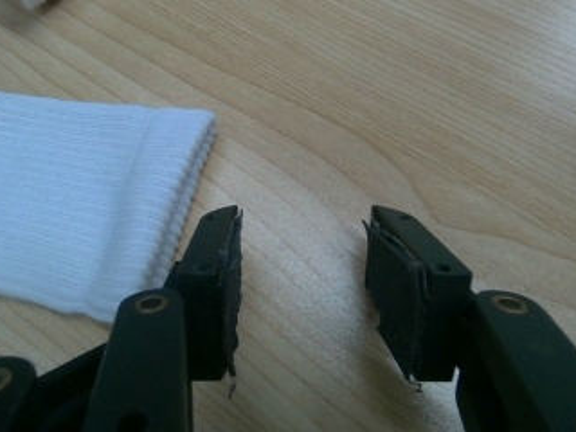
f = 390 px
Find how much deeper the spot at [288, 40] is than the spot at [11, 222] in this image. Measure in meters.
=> The gap is 0.028 m.
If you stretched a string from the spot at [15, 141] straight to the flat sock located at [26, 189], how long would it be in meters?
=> About 0.020 m apart.
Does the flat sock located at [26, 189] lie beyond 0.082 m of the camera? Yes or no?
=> Yes
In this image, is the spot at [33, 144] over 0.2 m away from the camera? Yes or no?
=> No
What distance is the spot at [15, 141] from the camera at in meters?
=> About 0.132 m from the camera.
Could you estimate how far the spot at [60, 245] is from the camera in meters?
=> I'd estimate 0.119 m.
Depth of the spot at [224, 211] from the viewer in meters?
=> The spot at [224, 211] sits about 0.094 m away.
